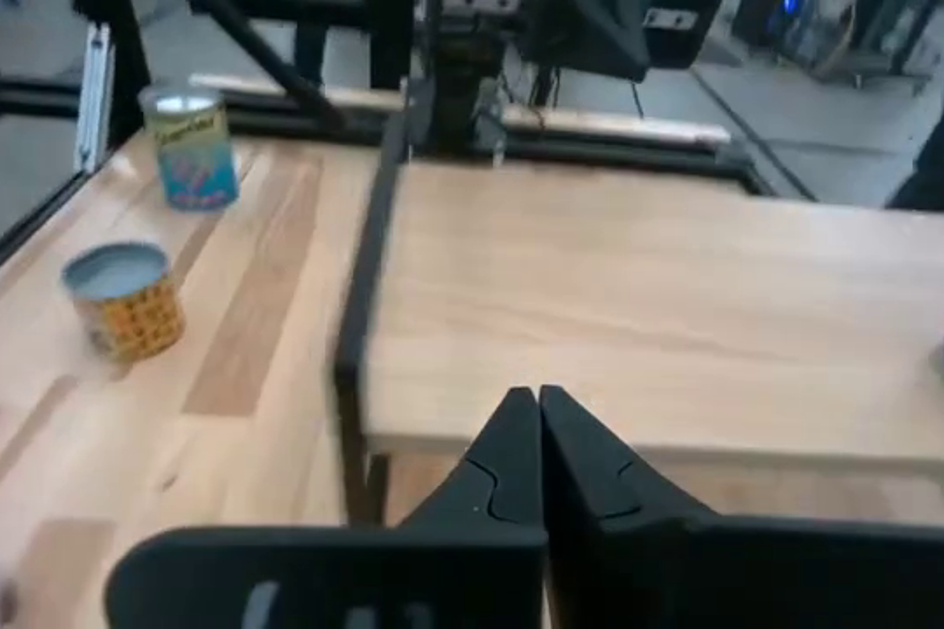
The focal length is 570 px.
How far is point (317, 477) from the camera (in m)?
0.347
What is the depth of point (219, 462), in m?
0.347
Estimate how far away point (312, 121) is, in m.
0.670
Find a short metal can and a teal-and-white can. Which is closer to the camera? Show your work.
Short metal can: at (118, 276), depth ≈ 38.5 cm
Teal-and-white can: at (182, 110), depth ≈ 48.2 cm
Compare the depths: 38.5 < 48.2
Answer: short metal can
